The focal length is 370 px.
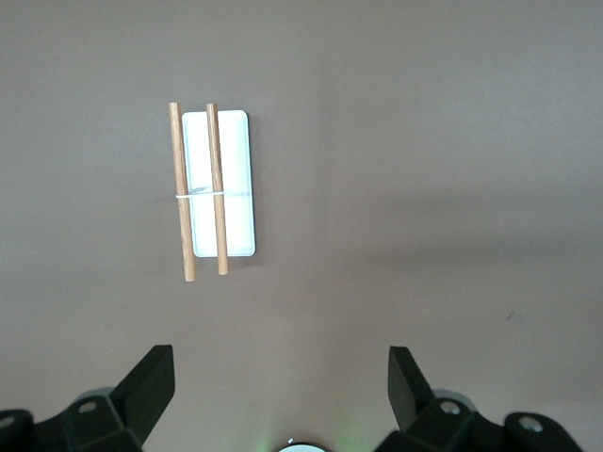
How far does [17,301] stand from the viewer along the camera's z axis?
2.177 feet

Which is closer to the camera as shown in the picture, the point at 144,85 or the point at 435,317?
the point at 144,85

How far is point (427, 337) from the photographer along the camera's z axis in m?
0.65

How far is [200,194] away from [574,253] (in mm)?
622

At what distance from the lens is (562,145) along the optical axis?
58.6cm

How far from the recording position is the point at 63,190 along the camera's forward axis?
62.4 centimetres

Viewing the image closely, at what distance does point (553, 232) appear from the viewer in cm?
61.2

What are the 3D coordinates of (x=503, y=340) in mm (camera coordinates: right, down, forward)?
(357, 198, 650)

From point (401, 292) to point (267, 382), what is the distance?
0.30 meters

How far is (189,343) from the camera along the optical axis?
669 mm

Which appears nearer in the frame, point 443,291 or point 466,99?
point 466,99

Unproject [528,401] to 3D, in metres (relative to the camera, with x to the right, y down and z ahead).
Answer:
(0.415, 0.319, 0.671)

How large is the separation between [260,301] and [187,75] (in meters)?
0.40

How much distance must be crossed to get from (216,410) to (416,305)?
1.398ft

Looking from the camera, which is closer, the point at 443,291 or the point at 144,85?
the point at 144,85

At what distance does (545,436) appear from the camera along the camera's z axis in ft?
0.30

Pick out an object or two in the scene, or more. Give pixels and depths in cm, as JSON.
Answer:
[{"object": "white tray", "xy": [236, 184], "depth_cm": 61.1}]

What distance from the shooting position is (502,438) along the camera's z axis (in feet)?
0.32
